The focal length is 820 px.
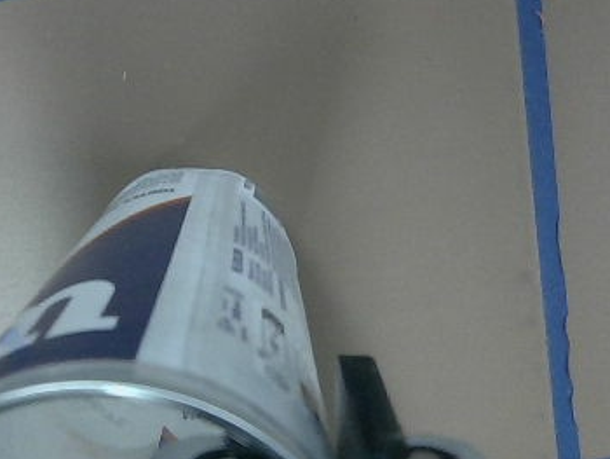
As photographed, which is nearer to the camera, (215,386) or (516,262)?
(215,386)

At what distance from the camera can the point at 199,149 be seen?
1.014 ft

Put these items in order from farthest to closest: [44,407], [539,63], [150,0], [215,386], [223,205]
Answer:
[539,63], [150,0], [223,205], [44,407], [215,386]

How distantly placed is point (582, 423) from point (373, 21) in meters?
0.188

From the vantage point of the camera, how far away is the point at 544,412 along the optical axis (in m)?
0.349

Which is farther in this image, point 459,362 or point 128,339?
point 459,362

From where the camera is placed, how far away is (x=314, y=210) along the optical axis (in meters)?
0.320

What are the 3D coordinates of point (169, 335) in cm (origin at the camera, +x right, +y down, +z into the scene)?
(-2.4, 1.9, 14.2)

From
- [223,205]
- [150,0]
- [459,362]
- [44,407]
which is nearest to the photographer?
[44,407]

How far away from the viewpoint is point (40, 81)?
0.297 meters

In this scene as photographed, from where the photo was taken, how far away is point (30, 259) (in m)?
0.311

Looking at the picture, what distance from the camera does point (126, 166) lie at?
30.8cm

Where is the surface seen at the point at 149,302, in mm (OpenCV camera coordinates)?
(-30, 14, 156)

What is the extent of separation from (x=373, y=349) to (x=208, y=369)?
206 millimetres

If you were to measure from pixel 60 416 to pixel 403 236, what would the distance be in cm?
16.7

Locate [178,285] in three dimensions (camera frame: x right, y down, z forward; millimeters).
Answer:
(-26, 11, 165)

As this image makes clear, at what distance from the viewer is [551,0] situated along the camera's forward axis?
313 mm

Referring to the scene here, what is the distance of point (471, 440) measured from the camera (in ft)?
1.141

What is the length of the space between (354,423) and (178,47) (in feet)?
0.633

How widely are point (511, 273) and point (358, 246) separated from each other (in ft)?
0.208

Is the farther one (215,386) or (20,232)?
(20,232)

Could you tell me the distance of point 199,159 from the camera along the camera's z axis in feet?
1.016

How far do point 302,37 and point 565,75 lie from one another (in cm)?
10.3
